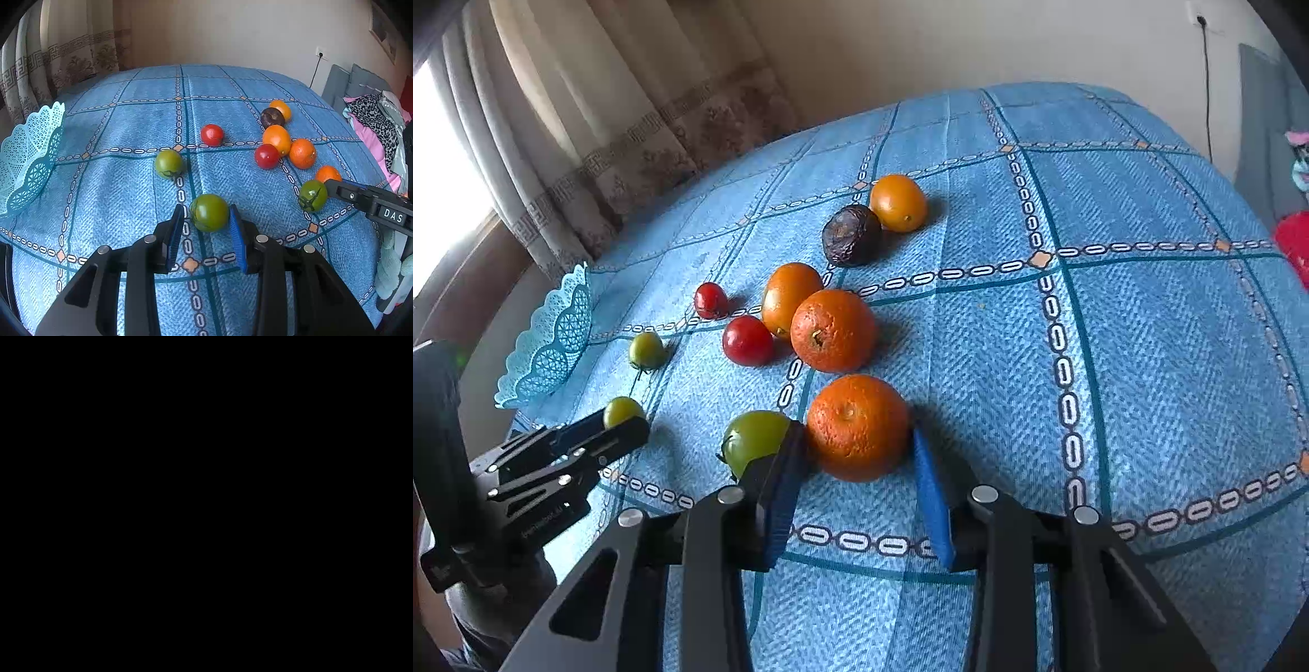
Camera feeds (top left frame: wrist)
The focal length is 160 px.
(1) State how much farther from the camera the surface at (331, 216) is than the surface at (164, 279). Answer in a sentence.
Solution: Along the optical axis, the surface at (331, 216) lies beyond the surface at (164, 279) by 3.9 cm.
(2) Next, the distance between the surface at (273, 43) and the soft green tomato at (210, 212). Answer in a sentence.
Solution: The distance of the surface at (273, 43) from the soft green tomato at (210, 212) is about 131.3 cm.
(3) Check whether the distance from the camera to the soft green tomato at (210, 212) is below 17 cm. Yes or no?
Solution: Yes.
(4) Distance of the surface at (127, 61) from the lens? Tell me briefly.
Solution: The surface at (127, 61) is at a depth of 80.5 cm.
(5) Is the surface at (184, 279) more remote from the camera than the surface at (273, 43)? Yes or no?
Solution: No.
(6) what depth is the surface at (202, 232) at
Answer in a sentence.
Solution: Looking through the camera, the surface at (202, 232) is about 12.7 cm away.
(7) Estimate the camera's range to the surface at (301, 94). Answer in a sentence.
Solution: The z-distance from the camera to the surface at (301, 94) is 34.4 cm.
